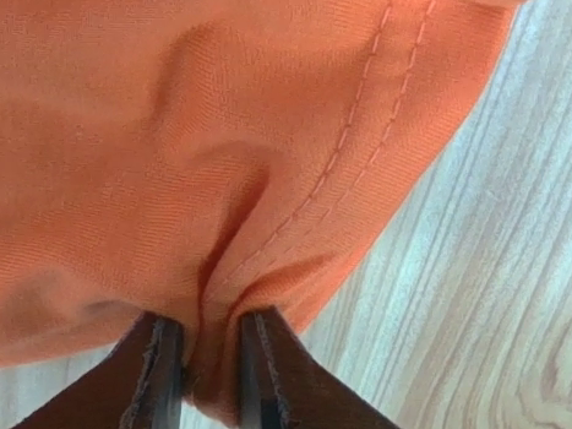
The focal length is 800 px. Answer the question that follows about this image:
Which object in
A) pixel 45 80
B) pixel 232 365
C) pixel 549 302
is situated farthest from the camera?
pixel 549 302

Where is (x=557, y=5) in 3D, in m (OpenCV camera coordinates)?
(0.042, -0.033, 0.129)

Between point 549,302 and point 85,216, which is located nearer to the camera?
point 85,216

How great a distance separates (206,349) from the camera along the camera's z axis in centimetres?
14.0

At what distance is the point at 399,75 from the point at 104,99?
4.5cm

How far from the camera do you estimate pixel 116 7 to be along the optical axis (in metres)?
0.112

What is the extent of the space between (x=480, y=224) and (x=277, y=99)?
0.050 metres

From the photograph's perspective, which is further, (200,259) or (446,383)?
(446,383)

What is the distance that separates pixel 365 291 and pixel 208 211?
41mm

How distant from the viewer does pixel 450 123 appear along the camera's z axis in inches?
5.07

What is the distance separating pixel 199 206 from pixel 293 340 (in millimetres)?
27

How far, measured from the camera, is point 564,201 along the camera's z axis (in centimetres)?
14.9

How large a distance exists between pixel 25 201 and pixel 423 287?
3.00 inches

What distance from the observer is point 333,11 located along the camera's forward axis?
11.7 cm

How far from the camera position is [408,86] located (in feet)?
0.405

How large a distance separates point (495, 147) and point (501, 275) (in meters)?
0.028

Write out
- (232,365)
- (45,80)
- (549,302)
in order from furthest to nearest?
1. (549,302)
2. (232,365)
3. (45,80)

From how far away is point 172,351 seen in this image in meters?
0.122

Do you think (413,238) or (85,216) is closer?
(85,216)

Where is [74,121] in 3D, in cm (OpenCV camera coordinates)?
(-3.3, -1.5, 12.3)

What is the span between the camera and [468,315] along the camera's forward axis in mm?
161

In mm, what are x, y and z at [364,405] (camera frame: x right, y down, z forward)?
(9, 22, 94)

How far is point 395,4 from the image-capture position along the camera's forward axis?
0.119 meters
